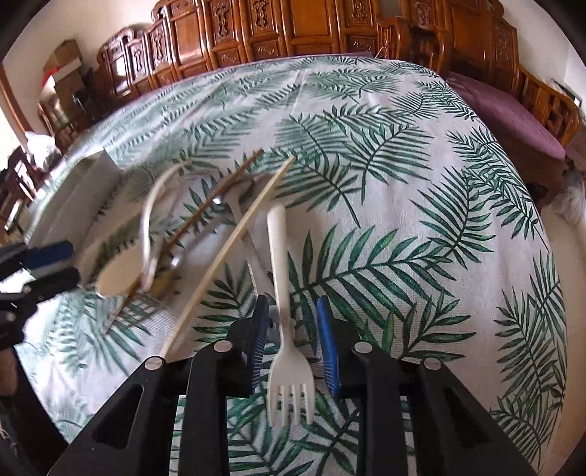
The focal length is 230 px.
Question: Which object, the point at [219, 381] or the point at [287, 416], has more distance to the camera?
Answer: The point at [287, 416]

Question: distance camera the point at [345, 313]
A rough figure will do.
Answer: 13 centimetres

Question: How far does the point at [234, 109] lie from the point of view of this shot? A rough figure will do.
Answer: 31 centimetres

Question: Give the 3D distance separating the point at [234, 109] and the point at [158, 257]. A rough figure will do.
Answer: 26 centimetres

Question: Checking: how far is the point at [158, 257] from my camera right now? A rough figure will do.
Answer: 16 centimetres

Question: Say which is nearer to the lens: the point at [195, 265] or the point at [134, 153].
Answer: The point at [195, 265]

